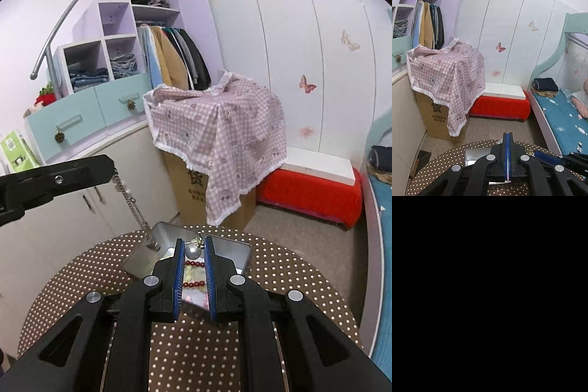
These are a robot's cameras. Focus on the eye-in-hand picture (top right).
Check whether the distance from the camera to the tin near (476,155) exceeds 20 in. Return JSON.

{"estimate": false}

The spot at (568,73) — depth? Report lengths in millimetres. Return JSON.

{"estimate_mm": 1381}

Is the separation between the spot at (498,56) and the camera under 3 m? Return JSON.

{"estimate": true}

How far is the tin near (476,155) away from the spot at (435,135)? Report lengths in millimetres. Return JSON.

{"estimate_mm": 1080}

